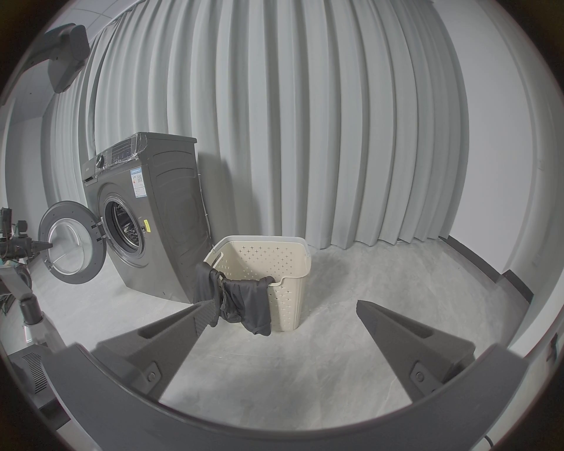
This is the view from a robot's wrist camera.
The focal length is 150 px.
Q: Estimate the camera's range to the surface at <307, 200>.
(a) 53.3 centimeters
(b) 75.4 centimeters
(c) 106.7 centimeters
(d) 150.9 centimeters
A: c
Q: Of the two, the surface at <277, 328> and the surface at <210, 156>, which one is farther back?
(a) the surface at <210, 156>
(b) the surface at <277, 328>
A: a
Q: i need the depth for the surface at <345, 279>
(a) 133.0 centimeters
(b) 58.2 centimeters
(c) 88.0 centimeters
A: c
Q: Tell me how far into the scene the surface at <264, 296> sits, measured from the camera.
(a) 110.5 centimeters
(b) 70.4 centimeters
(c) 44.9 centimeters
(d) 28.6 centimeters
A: c
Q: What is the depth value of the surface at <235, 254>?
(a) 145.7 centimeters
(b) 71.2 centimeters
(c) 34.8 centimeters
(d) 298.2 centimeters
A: b
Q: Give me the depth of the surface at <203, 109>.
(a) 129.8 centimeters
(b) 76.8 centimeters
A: b
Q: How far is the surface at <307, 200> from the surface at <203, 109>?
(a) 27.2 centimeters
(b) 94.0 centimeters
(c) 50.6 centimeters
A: b
